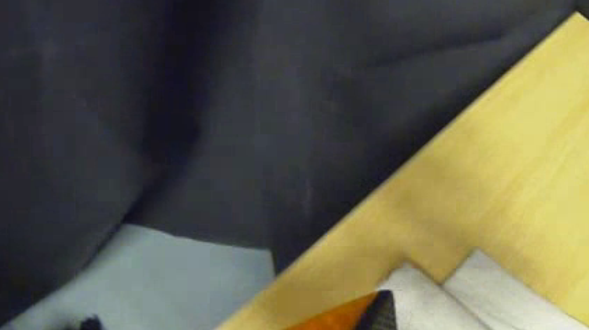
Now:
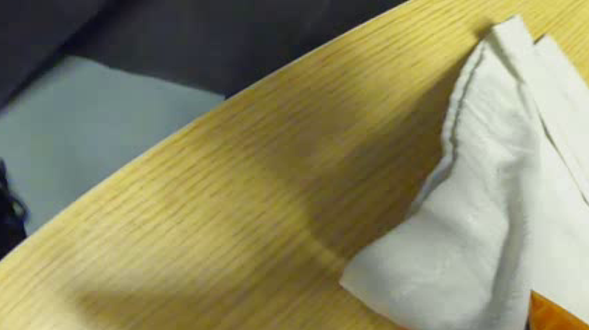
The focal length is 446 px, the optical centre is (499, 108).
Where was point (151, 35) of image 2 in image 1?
[198, 210]
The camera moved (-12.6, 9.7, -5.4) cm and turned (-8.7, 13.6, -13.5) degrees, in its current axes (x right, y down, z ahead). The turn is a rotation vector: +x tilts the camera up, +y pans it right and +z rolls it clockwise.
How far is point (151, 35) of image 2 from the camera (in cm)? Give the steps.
Match in image 1: (198, 210)
Lens distortion: too large to triangulate
Depth ≈ 51.9 cm
